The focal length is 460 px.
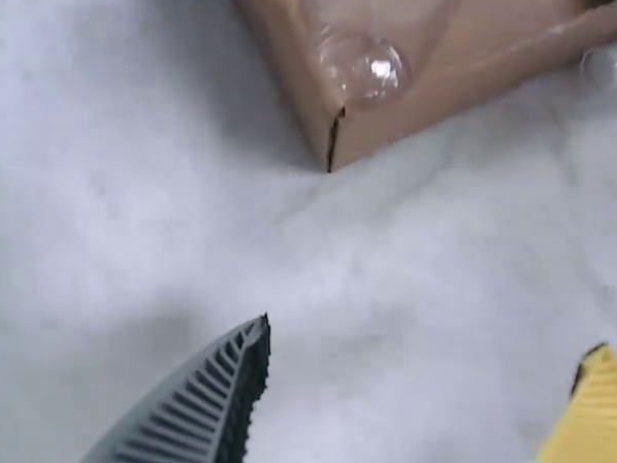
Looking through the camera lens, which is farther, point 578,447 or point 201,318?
point 201,318

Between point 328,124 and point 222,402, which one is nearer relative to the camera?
point 222,402

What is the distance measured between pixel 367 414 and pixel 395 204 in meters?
0.075

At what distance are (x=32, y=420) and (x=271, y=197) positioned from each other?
0.367 feet

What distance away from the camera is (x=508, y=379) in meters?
0.165

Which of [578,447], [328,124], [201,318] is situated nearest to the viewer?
[578,447]

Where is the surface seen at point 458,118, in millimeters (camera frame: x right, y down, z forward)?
(58, -44, 181)

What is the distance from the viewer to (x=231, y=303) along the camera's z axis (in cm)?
16.5

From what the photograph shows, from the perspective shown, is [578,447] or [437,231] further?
[437,231]

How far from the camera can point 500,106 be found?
0.599ft

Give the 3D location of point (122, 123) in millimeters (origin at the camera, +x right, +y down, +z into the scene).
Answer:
(-70, -41, 175)

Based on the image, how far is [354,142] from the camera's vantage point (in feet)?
0.489

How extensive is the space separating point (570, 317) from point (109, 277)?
0.546ft

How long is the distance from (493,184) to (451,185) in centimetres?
1.6

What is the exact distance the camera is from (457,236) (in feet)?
0.568

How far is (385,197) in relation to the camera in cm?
17.4

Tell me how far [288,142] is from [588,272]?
4.80 inches

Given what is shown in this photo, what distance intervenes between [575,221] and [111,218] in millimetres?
173

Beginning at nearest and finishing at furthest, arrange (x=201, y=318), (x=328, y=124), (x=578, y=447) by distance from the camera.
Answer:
(x=578, y=447) < (x=328, y=124) < (x=201, y=318)

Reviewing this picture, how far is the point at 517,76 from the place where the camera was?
16.9 centimetres

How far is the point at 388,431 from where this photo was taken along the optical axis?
0.160 metres

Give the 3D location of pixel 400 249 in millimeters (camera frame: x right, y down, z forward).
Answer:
(34, 6, 171)

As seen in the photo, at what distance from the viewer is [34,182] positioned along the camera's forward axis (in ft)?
0.560
